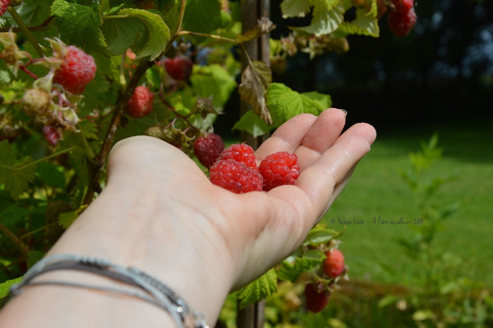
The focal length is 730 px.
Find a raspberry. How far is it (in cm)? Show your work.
Position in the image: (235, 176)
Endpoints: (209, 169), (261, 184)
Size in pixels = sqrt((261 - 209)^2 + (184 - 169)^2) = 54 px
True size ≈ 2.3 cm
Depth = focal length * true size / size in pixels = 730 * 2.3 / 54 = 31.1 cm
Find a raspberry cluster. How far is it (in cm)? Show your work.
Position in the image: (248, 171)
Endpoints: (209, 169), (299, 170)
Size in pixels = sqrt((299 - 209)^2 + (170 - 169)^2) = 90 px
True size ≈ 4.1 cm
Depth = focal length * true size / size in pixels = 730 * 4.1 / 90 = 33.3 cm
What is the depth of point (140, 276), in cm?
25.2
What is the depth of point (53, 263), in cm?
25.3
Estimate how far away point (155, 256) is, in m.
0.261
